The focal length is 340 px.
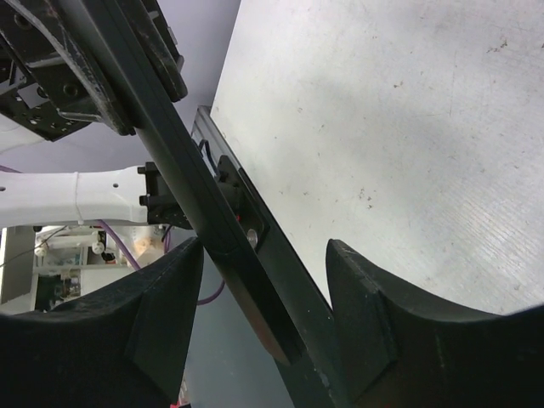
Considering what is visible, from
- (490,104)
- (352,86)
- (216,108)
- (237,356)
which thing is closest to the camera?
(490,104)

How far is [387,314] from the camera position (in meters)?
0.074

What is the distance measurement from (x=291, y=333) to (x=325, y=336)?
25.0cm

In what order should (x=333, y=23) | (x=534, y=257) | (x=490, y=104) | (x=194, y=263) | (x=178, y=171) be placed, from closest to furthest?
(x=178, y=171)
(x=194, y=263)
(x=534, y=257)
(x=490, y=104)
(x=333, y=23)

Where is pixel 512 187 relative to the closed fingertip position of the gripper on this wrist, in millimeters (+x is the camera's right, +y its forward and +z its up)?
(156, 60, 28)

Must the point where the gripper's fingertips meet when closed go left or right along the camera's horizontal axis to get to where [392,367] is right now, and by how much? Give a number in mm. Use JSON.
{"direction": "right", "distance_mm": 29}

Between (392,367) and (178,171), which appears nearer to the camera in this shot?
(392,367)

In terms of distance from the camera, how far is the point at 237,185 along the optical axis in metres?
0.530

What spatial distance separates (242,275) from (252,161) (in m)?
0.410

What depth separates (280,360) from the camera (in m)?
0.133

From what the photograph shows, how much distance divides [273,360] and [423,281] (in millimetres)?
256

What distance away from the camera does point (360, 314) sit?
0.305ft

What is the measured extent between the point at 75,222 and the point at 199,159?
0.403 m

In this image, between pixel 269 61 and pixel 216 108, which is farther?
pixel 216 108

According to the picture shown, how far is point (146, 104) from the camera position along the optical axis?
100 mm

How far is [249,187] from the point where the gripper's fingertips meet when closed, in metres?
0.367

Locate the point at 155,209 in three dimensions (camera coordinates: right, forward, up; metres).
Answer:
(-0.150, 0.435, -0.009)

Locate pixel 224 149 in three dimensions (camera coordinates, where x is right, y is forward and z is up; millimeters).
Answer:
(-81, 601, 96)

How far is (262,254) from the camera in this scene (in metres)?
0.475

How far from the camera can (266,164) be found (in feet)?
1.561

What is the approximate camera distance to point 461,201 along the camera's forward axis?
236 millimetres

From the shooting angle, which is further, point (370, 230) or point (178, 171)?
point (370, 230)

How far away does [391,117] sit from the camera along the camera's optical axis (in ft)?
0.958

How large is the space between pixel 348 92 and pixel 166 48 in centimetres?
26.9

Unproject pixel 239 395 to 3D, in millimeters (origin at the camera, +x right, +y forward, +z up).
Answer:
(-48, 516, -300)

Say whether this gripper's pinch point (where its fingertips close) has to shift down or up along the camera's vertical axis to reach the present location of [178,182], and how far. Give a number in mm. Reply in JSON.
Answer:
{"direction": "up", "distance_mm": 25}

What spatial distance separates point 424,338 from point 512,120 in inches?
8.43
